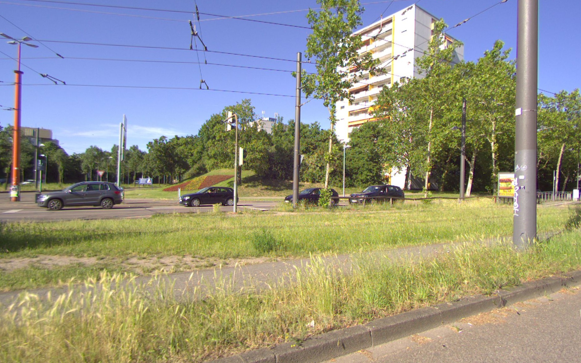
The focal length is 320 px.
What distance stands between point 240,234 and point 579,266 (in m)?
6.41

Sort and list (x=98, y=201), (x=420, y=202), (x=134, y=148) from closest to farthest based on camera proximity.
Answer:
(x=98, y=201)
(x=420, y=202)
(x=134, y=148)

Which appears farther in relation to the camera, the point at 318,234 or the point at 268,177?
the point at 268,177

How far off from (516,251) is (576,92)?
139ft

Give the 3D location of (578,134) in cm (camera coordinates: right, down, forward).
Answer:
(3085, -489, 3523)

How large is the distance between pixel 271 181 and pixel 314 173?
7402 mm

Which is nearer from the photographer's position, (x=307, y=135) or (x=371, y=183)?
(x=371, y=183)

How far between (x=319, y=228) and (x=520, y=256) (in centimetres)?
395

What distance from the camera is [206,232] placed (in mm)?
7957

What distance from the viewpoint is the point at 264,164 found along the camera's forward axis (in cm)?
4238

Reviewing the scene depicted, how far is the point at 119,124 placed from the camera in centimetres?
2388

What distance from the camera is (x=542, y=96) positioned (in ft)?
119

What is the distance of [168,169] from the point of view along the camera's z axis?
200 feet

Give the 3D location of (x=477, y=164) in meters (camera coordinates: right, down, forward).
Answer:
(38.35, -3.37, 66.97)

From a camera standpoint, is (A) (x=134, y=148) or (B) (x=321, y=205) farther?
(A) (x=134, y=148)

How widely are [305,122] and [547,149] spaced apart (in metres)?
43.6

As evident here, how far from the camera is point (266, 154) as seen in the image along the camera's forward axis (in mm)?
46011

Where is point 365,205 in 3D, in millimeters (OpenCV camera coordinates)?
(4391, 1352, 19072)

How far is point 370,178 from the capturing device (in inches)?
1995

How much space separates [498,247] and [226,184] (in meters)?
40.9

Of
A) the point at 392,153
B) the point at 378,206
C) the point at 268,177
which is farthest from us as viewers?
the point at 392,153

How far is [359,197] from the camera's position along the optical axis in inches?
916

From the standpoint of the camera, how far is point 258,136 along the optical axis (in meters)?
43.5
